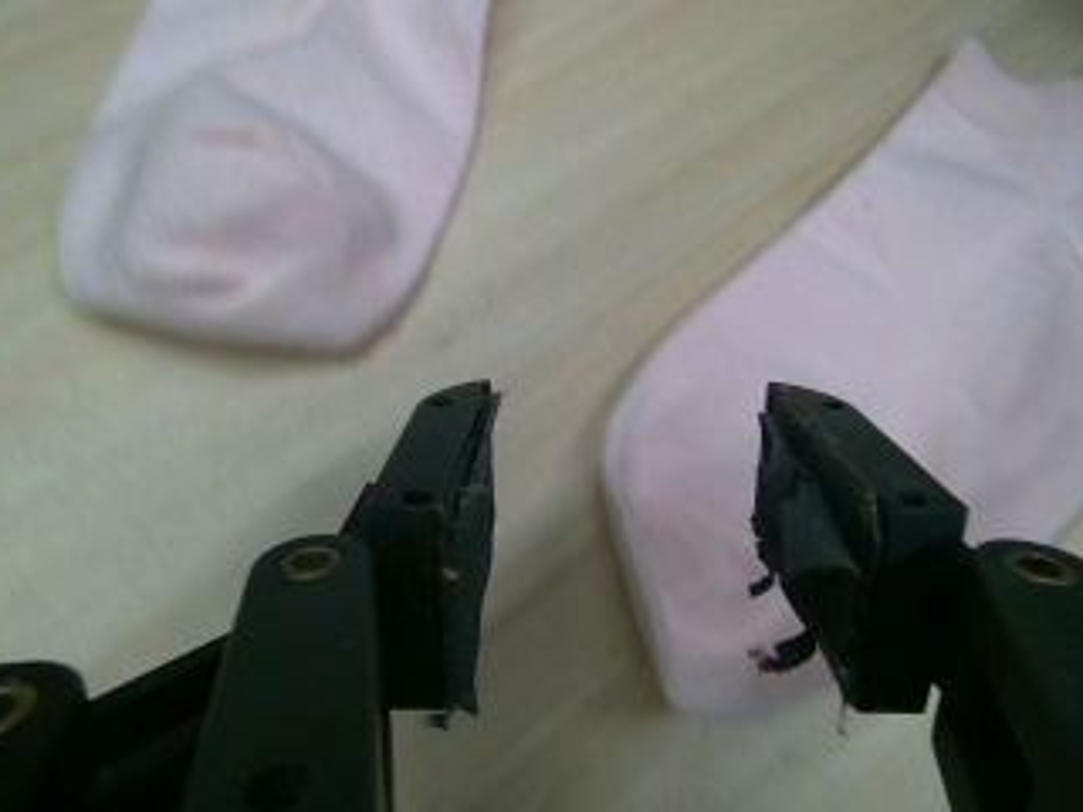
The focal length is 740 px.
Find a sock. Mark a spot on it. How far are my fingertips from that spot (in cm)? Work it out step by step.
Where the fingertips would meet: at (627, 455), depth ≈ 11.4 cm
Sock: at (272, 157), depth ≈ 12.4 cm
Forward = object depth - fingertip depth = 12.4 - 11.4 = 1.0 cm
Right of the fingertips ≈ -5.9 cm
Down from the fingertips ≈ -5.0 cm
Distance = √(forward² + right² + down²) = √(1.0² + (-5.9)² + (-5.0)²) = 7.8 cm
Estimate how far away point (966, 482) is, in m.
0.145
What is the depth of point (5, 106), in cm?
14.4
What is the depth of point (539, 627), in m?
0.125
